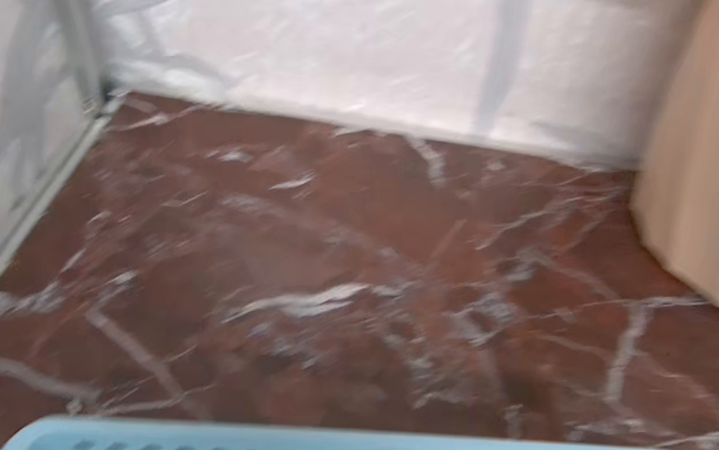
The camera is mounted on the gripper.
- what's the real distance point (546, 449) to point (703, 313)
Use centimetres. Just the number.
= 22.7
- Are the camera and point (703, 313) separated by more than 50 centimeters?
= no
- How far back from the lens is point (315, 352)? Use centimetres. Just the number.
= 35.9
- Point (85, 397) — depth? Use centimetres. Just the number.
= 32.1
